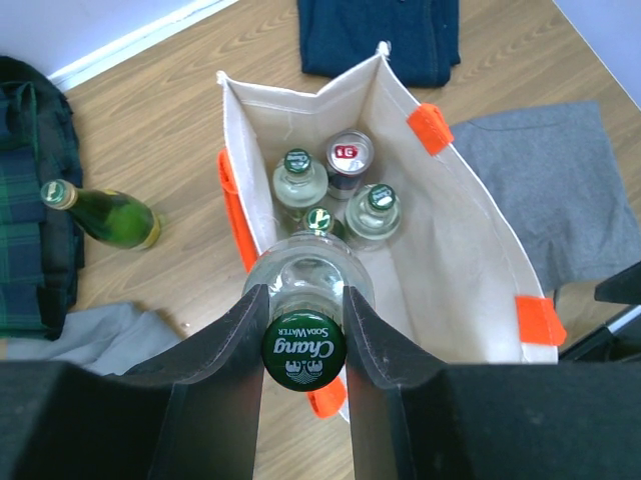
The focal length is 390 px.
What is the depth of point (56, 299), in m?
0.508
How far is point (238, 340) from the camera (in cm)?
9.2
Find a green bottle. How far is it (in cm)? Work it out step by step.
Pixel: (105, 215)
Endpoints: (91, 237), (107, 190)
Apparent span = sqrt((107 - 91)**2 + (237 - 190)**2) = 50 px
Actual span ~ 5.8 cm
Distance from the camera = focal length * actual span / apparent span = 390 * 5.8 / 50 = 45.2 cm
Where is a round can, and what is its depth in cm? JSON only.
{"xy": [348, 160], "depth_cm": 43.4}
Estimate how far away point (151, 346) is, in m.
0.489
